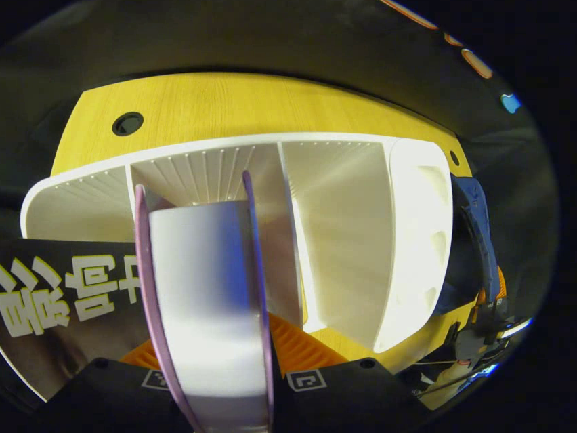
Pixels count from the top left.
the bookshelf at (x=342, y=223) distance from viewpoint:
239 millimeters
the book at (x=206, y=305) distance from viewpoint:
61 millimeters
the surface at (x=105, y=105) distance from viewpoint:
228 millimeters
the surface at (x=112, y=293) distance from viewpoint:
106 millimeters
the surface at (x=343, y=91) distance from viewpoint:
389 millimeters
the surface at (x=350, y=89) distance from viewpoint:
390 millimeters
